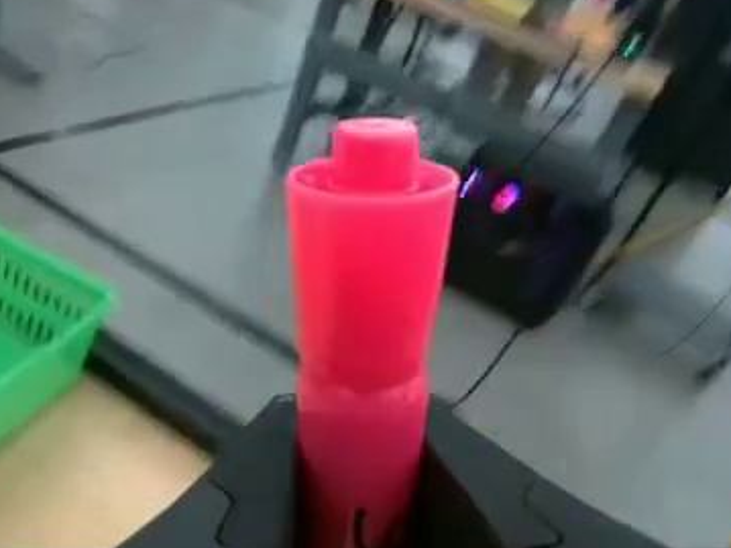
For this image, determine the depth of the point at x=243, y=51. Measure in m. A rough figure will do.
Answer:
approximately 3.9 metres
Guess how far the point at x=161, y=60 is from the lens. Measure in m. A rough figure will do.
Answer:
approximately 3.3 metres
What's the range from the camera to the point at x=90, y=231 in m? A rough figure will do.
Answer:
approximately 1.9 metres
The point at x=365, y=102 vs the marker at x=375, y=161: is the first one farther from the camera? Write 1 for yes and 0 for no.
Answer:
1
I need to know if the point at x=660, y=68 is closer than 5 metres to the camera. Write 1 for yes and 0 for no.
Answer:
1
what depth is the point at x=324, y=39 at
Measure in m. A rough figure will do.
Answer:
approximately 2.6 metres
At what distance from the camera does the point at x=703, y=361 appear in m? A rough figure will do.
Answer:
approximately 2.6 metres
